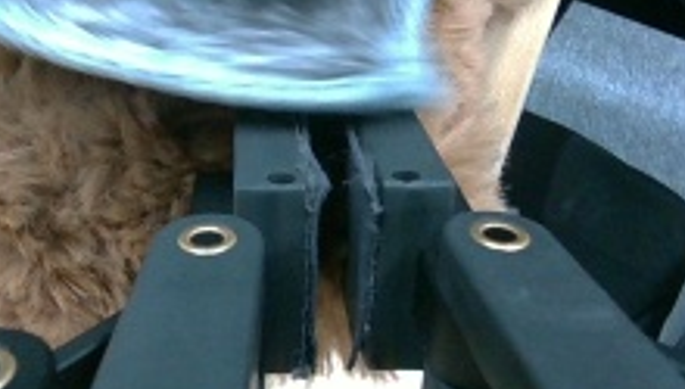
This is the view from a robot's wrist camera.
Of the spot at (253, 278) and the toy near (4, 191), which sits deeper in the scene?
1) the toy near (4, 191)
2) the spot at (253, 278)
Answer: 1) the toy near (4, 191)
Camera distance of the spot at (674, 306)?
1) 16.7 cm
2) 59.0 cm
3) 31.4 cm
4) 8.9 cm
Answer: 3) 31.4 cm
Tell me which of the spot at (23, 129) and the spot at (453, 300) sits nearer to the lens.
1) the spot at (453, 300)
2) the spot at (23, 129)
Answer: 1) the spot at (453, 300)
